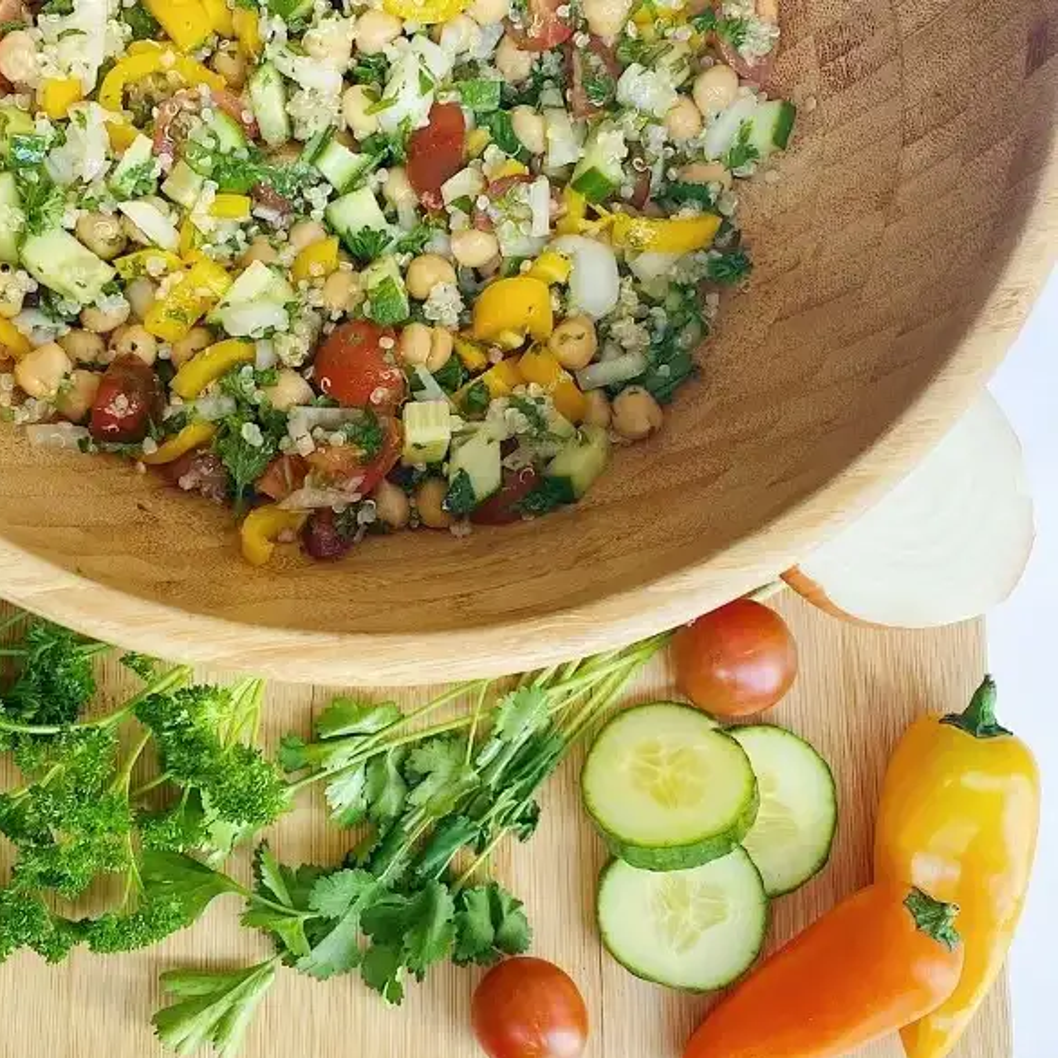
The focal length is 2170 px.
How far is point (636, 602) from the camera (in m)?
0.410
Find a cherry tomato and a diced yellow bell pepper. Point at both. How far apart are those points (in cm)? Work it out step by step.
Cherry tomato: at (735, 659), depth ≈ 51.5 cm
Diced yellow bell pepper: at (665, 233), depth ≈ 49.3 cm
Difference across the image ≈ 10.0 cm
Depth difference = 51.5 - 49.3 = 2.2 cm
Straight-line distance = √(difference across the image² + depth difference²) = √(10.0² + 2.2²) = 10.2 cm
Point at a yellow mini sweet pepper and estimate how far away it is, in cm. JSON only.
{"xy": [961, 847], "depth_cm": 51.8}
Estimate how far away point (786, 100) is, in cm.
50.1
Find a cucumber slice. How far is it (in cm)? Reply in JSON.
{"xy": [668, 788], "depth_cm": 51.2}
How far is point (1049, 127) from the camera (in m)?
0.435
